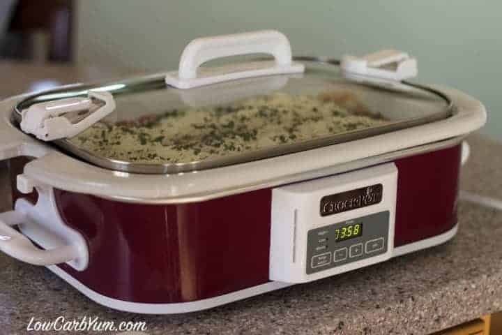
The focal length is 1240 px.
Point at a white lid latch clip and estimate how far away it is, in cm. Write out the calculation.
Location: (66, 116)
Endpoints: (21, 128), (114, 102)
Span in pixels = √((114 - 21)² + (128 - 102)²) = 97 px
Actual span ≈ 7.9 cm
Depth = focal length × actual span / span in pixels = 1240 × 7.9 / 97 = 101.0 cm
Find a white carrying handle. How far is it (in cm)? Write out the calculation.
Location: (233, 48)
Endpoints: (166, 75), (289, 49)
Span in pixels = √((289 - 166)² + (75 - 49)²) = 126 px
Actual span ≈ 11.8 cm
Depth = focal length × actual span / span in pixels = 1240 × 11.8 / 126 = 116.1 cm
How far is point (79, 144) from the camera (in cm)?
101.1
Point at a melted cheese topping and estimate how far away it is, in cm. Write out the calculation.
Location: (226, 129)
Endpoints: (72, 143), (382, 118)
Span in pixels = √((382 - 72)² + (143 - 118)²) = 311 px
Actual span ≈ 28.4 cm
Depth = focal length × actual span / span in pixels = 1240 × 28.4 / 311 = 113.2 cm
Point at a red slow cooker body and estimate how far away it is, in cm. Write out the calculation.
Location: (224, 235)
Endpoints: (60, 266), (457, 193)
Span in pixels = √((457 - 60)² + (266 - 193)²) = 404 px
Actual span ≈ 32.4 cm
Depth = focal length × actual span / span in pixels = 1240 × 32.4 / 404 = 99.4 cm
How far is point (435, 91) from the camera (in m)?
1.17
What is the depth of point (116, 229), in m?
0.98
